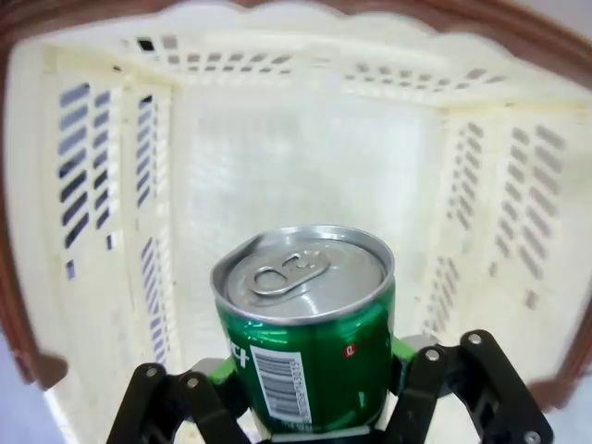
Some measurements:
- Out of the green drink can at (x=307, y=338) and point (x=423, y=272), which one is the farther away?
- point (x=423, y=272)
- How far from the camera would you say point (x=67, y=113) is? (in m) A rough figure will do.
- 0.12 metres
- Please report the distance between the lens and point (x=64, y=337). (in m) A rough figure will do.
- 0.12 metres
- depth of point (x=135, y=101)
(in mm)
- 189 millimetres
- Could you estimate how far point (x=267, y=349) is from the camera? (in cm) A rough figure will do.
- 9 centimetres
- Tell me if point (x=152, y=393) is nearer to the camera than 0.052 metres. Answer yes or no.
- no
